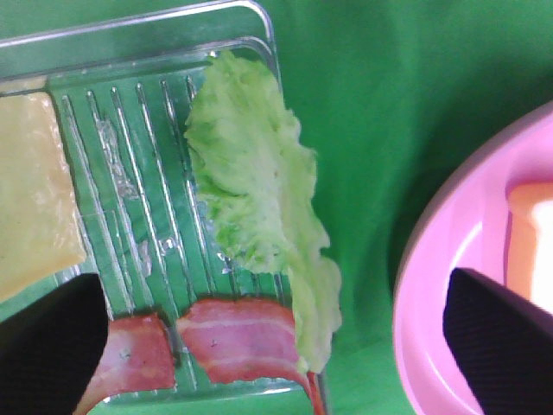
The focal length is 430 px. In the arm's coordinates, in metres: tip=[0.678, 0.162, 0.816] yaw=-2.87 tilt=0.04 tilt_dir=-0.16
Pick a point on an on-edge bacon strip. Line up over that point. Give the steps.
On-edge bacon strip: pixel (243, 339)
Going straight down, the gripper lands at: (278, 200)
Gap right in the image ~ -0.015 m
Gap up in the image ~ -0.077 m
Image right, in the arm's axes = (cos(yaw), sin(yaw)) = (cos(-2.87), sin(-2.87)) = (-0.963, -0.268)
Image up, in the arm's axes = (-sin(yaw), cos(yaw)) = (0.268, -0.963)
Move = gap right * image right + gap up * image up = -0.015 * (-0.963, -0.268) + (-0.077) * (0.268, -0.963) = (-0.006, 0.078) m
Target = tip + move = (0.678, 0.162) + (-0.006, 0.078) = (0.672, 0.240) m
Length of the move = sqrt((-0.006)**2 + 0.078**2) = 0.078 m
Lined up already (within 0.02 m)? 0.078 >= 0.02, so no
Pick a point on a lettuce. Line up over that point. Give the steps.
Lettuce: pixel (233, 176)
Going straight down, the gripper lands at: (278, 200)
Gap right in the image ~ -0.020 m
Gap up in the image ~ 0.011 m
Image right, in the arm's axes = (cos(yaw), sin(yaw)) = (cos(-2.87), sin(-2.87)) = (-0.963, -0.268)
Image up, in the arm's axes = (-sin(yaw), cos(yaw)) = (0.268, -0.963)
Move = gap right * image right + gap up * image up = -0.020 * (-0.963, -0.268) + 0.011 * (0.268, -0.963) = (0.022, -0.005) m
Target = tip + move = (0.678, 0.162) + (0.022, -0.005) = (0.700, 0.157) m
Length of the move = sqrt(0.022**2 + (-0.005)**2) = 0.023 m
Lined up already (within 0.02 m)? 0.023 >= 0.02, so no
